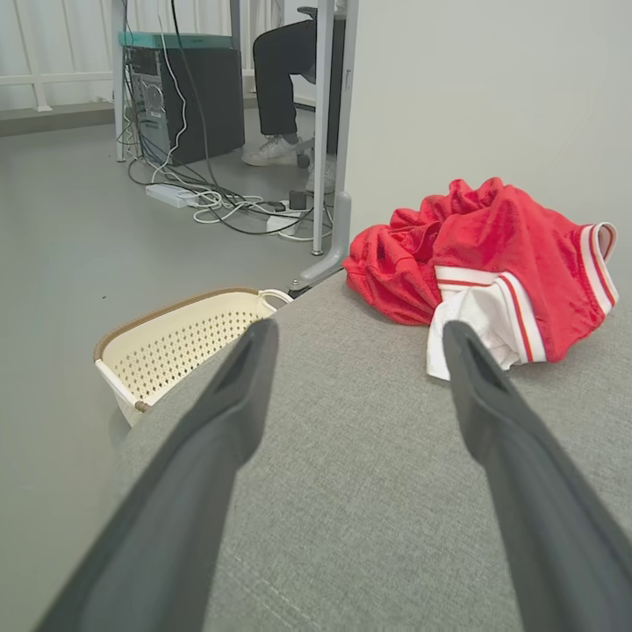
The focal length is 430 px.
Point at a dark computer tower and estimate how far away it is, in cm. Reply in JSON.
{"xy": [161, 111], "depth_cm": 175.4}
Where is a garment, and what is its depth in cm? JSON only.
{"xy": [482, 260], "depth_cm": 33.4}
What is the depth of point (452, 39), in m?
0.776
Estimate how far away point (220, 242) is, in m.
1.374
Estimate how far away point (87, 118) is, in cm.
234.4
